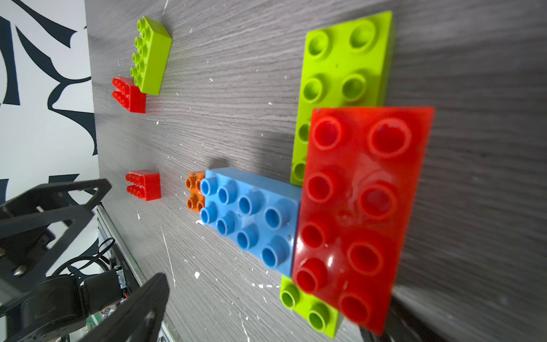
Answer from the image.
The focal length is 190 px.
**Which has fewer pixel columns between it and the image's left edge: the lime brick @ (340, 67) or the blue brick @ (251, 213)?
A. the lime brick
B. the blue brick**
B

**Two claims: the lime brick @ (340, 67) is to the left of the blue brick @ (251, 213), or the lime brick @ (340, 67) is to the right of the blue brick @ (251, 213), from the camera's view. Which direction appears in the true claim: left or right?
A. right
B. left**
A

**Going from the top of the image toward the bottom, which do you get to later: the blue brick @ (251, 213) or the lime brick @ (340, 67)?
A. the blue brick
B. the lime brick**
A

